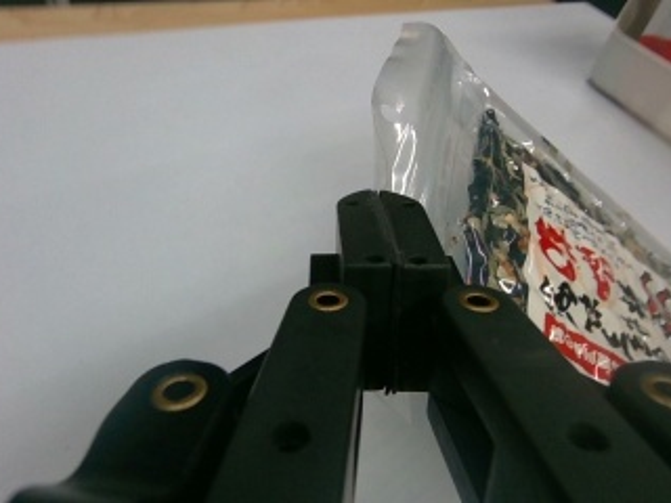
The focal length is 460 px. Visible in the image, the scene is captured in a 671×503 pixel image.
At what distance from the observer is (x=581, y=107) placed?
393 mm

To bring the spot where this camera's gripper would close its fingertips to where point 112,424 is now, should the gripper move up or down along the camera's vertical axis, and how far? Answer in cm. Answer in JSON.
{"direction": "down", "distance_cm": 2.5}

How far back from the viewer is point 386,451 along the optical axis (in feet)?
0.532

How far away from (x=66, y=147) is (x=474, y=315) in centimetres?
22.4

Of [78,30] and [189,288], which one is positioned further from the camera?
[78,30]

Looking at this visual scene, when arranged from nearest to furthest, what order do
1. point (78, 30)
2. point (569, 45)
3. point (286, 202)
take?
point (286, 202)
point (78, 30)
point (569, 45)

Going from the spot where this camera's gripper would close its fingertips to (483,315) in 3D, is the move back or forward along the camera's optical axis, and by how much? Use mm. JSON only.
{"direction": "back", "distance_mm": 33}

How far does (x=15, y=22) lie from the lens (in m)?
0.298

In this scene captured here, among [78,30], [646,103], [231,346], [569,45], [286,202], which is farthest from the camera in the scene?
[569,45]

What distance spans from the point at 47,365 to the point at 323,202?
0.142 meters

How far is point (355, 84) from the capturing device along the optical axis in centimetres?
32.5

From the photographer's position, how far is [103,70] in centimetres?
27.0

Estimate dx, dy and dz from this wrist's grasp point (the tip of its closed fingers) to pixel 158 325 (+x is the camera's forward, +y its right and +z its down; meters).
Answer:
(0.070, -0.076, 0.033)

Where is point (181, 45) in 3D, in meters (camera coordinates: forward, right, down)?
(0.306, -0.103, -0.138)

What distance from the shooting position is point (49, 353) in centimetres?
16.1

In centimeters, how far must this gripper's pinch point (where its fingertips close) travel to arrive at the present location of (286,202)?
13.4

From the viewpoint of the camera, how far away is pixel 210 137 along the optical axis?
10.02 inches

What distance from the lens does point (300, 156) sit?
10.32 inches

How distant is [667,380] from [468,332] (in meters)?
0.027

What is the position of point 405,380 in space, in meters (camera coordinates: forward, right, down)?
(0.093, 0.014, 0.026)

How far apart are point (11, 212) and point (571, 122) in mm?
388

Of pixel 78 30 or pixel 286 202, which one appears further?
pixel 78 30

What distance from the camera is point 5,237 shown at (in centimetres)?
18.6

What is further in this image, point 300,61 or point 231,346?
point 300,61

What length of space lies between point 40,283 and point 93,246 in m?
0.025

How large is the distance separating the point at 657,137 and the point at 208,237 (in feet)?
1.313

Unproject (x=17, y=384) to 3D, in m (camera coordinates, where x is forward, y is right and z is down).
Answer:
(0.153, -0.106, 0.044)
